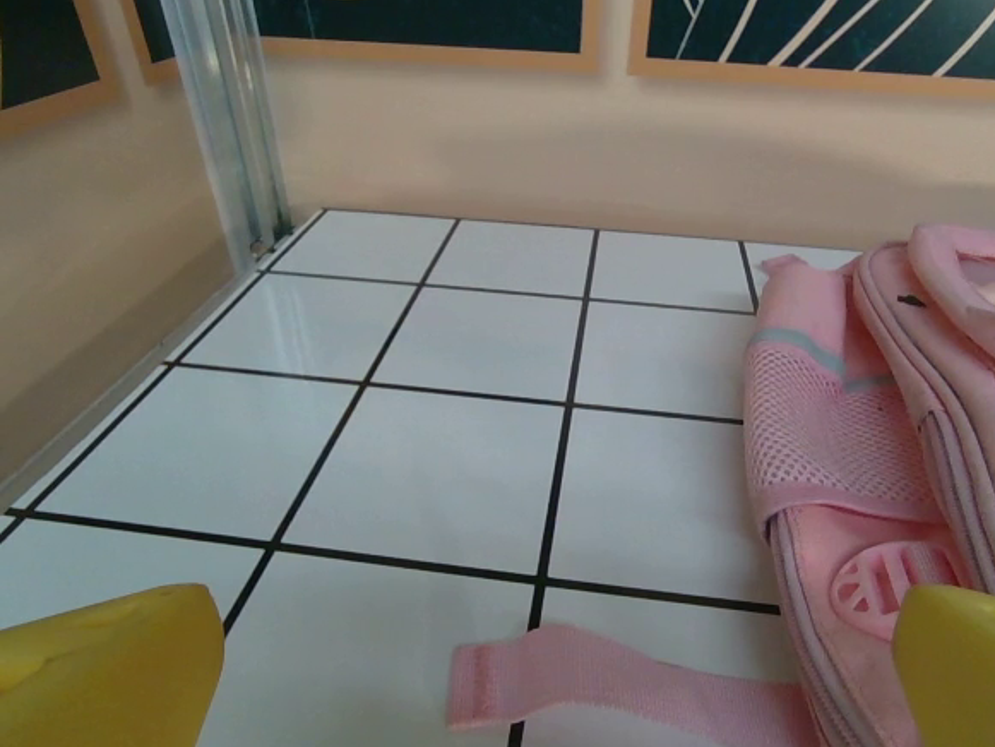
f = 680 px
tool-frame up/down offset to the loose pink strap at column 600, row 679 = Down: 4.0 inches
the student bag at column 959, row 422 approach depth from the jaw tips = 4.5 inches
depth to the loose pink strap at column 600, row 679 = 8.1 inches
the student bag at column 959, row 422 left/right of gripper = Right
the loose pink strap at column 600, row 679 left-right offset from the fingertips = Right: 0.6 inches
